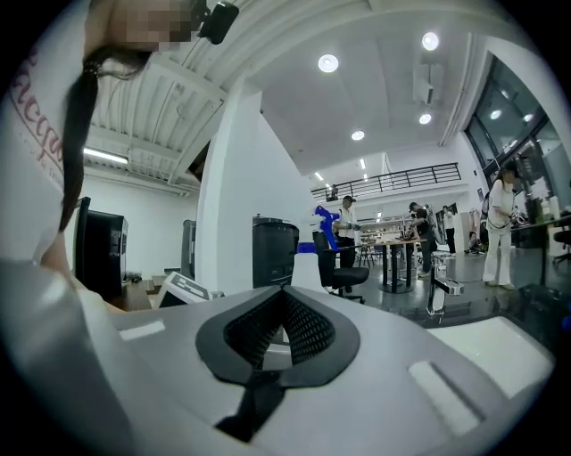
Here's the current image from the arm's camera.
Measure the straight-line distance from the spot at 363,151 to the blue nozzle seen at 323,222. 7.34 meters
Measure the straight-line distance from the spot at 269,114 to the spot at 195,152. 3.85 meters
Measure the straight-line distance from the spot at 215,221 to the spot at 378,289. 2.34 meters
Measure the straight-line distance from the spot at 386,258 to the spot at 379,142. 5.70 meters
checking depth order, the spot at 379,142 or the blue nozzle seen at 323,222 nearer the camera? the blue nozzle seen at 323,222
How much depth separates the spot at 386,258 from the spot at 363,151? 3.58 meters
